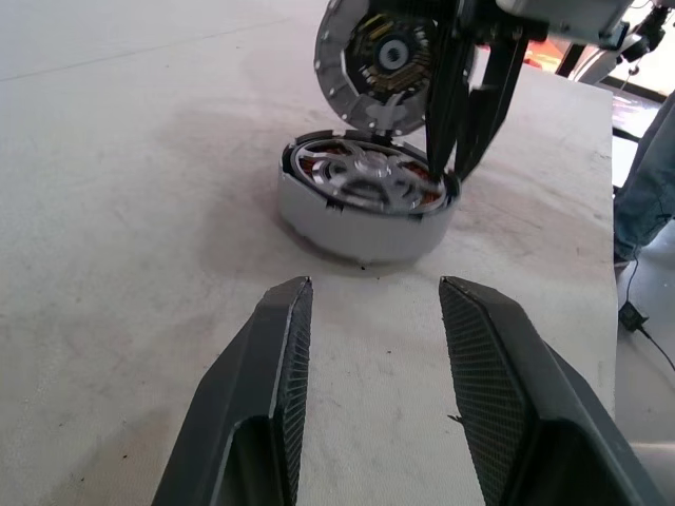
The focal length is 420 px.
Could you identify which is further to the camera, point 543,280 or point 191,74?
point 191,74

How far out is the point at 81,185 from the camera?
0.656ft

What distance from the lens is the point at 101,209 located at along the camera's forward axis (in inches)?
7.50

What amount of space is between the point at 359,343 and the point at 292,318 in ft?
0.29

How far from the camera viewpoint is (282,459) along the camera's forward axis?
0.07 m

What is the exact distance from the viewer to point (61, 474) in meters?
0.11

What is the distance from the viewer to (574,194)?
30.6 centimetres

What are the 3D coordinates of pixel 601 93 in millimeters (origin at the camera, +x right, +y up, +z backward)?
(347, 215, -541)

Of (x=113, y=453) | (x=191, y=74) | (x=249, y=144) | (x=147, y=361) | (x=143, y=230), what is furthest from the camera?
(x=191, y=74)

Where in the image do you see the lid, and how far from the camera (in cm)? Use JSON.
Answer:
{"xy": [380, 59], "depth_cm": 20.3}

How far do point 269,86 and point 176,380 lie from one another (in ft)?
0.86

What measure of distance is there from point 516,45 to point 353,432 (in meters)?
0.17

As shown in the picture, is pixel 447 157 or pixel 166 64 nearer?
pixel 447 157

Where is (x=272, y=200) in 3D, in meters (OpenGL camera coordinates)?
(-0.035, 0.029, -0.223)

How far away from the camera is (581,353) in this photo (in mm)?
187

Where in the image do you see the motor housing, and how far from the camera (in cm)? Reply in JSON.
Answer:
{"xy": [363, 212], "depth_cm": 17.6}

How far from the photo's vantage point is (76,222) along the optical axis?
0.18 metres

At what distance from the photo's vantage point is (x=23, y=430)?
0.12 m

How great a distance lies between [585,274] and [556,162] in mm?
146
